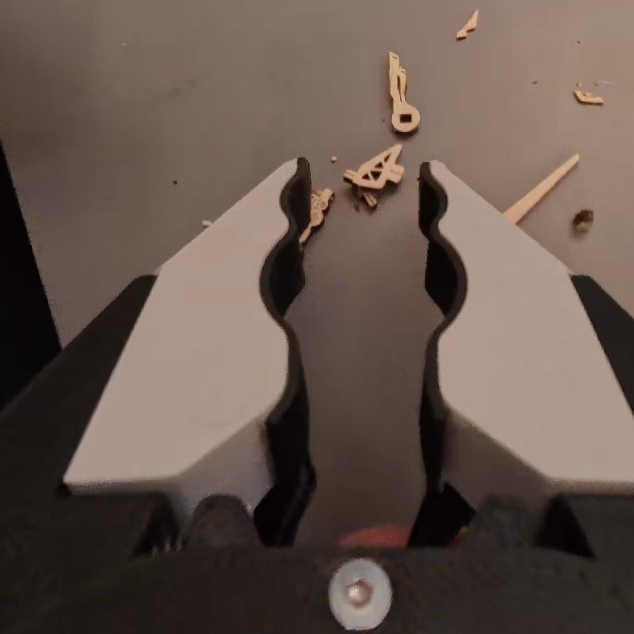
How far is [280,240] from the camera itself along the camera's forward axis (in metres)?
0.10

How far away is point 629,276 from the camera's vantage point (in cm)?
14.7

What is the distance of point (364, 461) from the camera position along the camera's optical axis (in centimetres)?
16.2

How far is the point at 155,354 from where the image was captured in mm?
83

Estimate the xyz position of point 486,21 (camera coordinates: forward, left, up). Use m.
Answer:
(0.162, -0.057, 0.100)

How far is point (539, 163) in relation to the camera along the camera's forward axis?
0.15m

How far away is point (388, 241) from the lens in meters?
0.17

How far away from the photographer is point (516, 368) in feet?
0.25

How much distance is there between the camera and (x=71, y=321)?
187 mm

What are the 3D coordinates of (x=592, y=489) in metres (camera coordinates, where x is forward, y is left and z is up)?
(0.065, -0.032, -0.019)

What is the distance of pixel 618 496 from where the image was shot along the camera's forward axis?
64 millimetres
